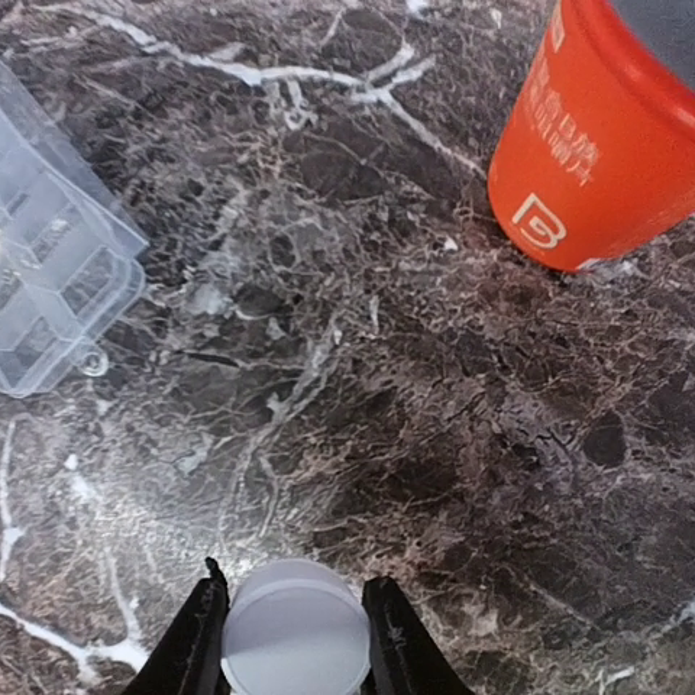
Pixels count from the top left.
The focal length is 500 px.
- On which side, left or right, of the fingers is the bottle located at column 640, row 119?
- Right, that's it.
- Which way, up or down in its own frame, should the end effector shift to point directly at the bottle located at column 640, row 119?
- Shift up.
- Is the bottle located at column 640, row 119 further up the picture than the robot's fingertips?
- Yes.
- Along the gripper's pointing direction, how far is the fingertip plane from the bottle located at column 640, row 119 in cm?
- I'd say 0.9 cm.
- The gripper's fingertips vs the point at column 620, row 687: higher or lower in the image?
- In the image, the gripper's fingertips appear higher than the point at column 620, row 687.
